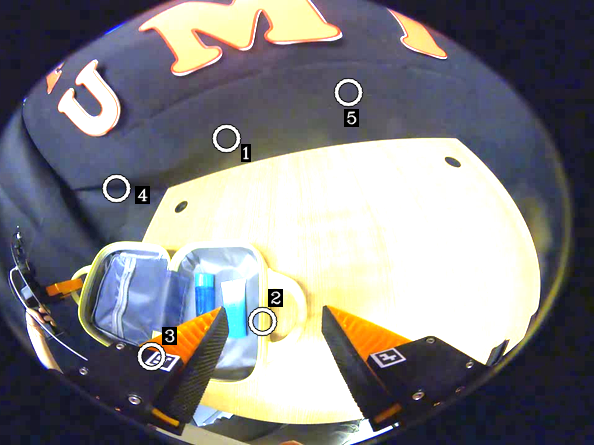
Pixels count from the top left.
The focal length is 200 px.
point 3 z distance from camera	2.0 in
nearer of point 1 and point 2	point 2
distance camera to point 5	13.9 in
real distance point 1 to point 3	20.8 in
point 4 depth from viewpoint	20.0 in
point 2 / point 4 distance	29.6 in
